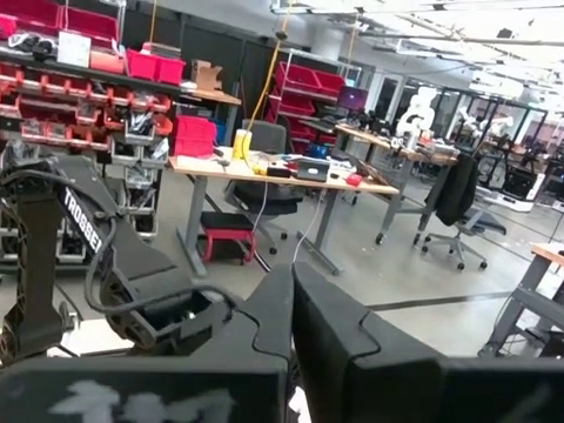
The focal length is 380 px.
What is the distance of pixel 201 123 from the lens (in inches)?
95.23

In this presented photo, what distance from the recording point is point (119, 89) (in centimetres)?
195.0

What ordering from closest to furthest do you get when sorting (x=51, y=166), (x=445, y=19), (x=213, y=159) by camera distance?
(x=51, y=166) < (x=213, y=159) < (x=445, y=19)

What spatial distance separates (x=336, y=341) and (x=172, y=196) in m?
3.889

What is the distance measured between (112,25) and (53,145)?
97.87 inches

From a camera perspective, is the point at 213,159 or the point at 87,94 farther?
the point at 213,159

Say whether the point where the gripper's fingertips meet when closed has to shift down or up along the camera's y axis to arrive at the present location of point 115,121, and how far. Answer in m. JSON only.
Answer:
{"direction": "up", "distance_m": 0.509}

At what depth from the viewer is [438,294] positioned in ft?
10.829

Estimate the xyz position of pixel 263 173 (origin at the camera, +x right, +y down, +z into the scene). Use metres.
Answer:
(-0.125, -0.247, 2.465)

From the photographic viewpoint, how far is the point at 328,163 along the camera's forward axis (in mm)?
2733

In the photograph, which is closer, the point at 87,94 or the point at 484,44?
the point at 87,94

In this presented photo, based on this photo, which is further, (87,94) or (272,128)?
(272,128)

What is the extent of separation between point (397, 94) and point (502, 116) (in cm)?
148.0

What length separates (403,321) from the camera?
2.774 m

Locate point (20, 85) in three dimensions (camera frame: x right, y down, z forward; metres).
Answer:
(-1.267, -0.613, 1.732)

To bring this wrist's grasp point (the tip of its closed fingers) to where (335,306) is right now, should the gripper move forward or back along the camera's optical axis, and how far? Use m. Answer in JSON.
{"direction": "back", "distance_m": 0.033}

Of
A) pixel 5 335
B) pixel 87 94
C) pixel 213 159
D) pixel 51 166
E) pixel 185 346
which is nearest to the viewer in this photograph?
pixel 185 346

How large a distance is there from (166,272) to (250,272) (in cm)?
248.4

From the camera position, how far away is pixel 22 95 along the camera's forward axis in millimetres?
1814

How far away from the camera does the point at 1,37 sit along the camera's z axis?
6.465 ft

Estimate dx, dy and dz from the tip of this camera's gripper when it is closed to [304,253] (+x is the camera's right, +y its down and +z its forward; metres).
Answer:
(0.187, 0.343, 3.219)

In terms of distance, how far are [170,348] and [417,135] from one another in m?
3.695

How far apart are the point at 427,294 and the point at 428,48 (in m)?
3.865

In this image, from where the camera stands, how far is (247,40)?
514.4cm

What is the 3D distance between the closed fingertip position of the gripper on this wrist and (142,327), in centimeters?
23.0

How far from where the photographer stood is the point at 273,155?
2.938 m

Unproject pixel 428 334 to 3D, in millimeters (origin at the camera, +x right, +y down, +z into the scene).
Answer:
(1009, 854, 2713)
